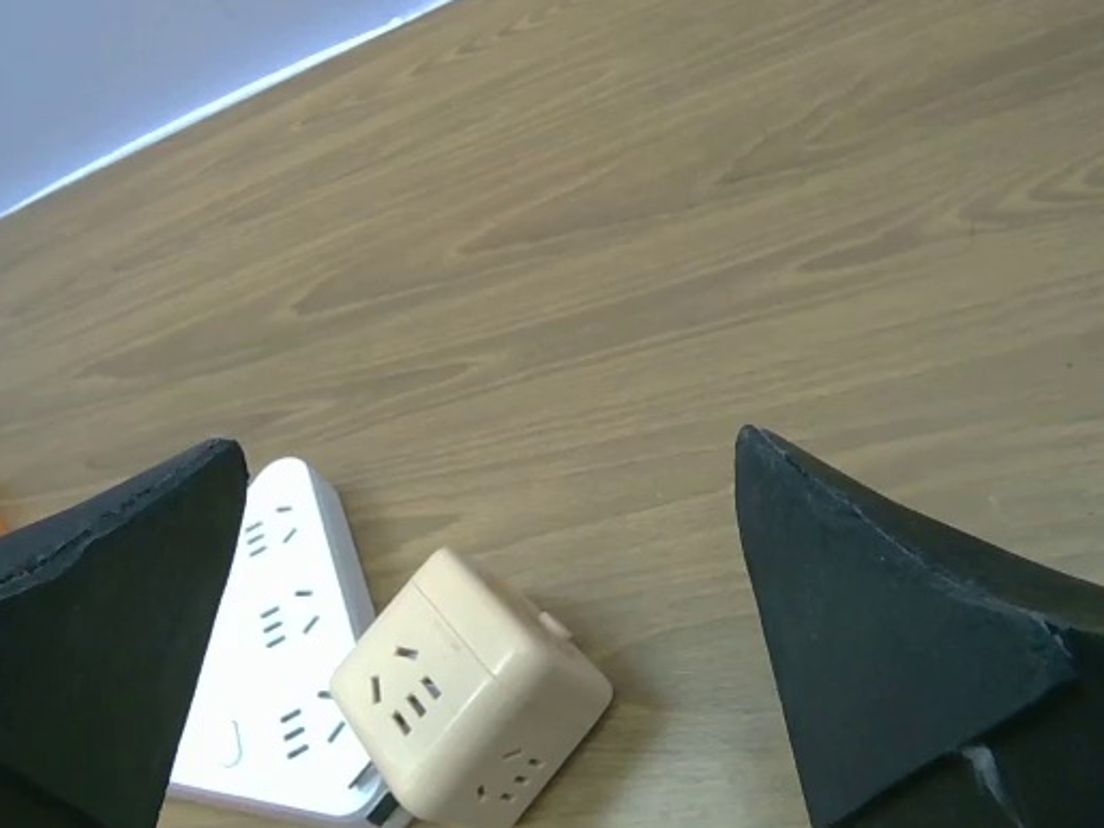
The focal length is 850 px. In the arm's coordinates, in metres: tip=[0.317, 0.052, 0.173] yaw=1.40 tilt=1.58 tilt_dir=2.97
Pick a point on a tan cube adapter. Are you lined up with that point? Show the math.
Tan cube adapter: at (466, 691)
Spot straight below the gripper: (751, 698)
Offset right in the picture ~ -0.064 m
Offset up in the picture ~ -0.003 m
Picture right, in the arm's axes = (cos(yaw), sin(yaw)) = (cos(1.40), sin(1.40)) = (0.170, 0.985)
Picture up, in the arm's axes = (-sin(yaw), cos(yaw)) = (-0.985, 0.170)
Move = offset right * picture right + offset up * picture up = -0.064 * (0.170, 0.985) + (-0.003) * (-0.985, 0.170) = (-0.008, -0.064) m
New position = tip + move = (0.317, 0.052) + (-0.008, -0.064) = (0.309, -0.012) m
Length of the move = sqrt((-0.008)**2 + (-0.064)**2) = 0.064 m
Lined up (within 0.02 m)? 0.064 >= 0.02, so no
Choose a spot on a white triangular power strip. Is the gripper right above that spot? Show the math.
White triangular power strip: at (266, 747)
Spot straight below the gripper: (751, 698)
Offset right in the picture ~ -0.159 m
Offset up in the picture ~ 0.000 m
Picture right, in the arm's axes = (cos(yaw), sin(yaw)) = (cos(1.40), sin(1.40)) = (0.170, 0.985)
Picture up, in the arm's axes = (-sin(yaw), cos(yaw)) = (-0.985, 0.170)
Move = offset right * picture right + offset up * picture up = -0.159 * (0.170, 0.985) + 0.000 * (-0.985, 0.170) = (-0.027, -0.157) m
New position = tip + move = (0.317, 0.052) + (-0.027, -0.157) = (0.290, -0.105) m
Length of the move = sqrt((-0.027)**2 + (-0.157)**2) = 0.159 m
Lined up (within 0.02 m)? 0.159 >= 0.02, so no
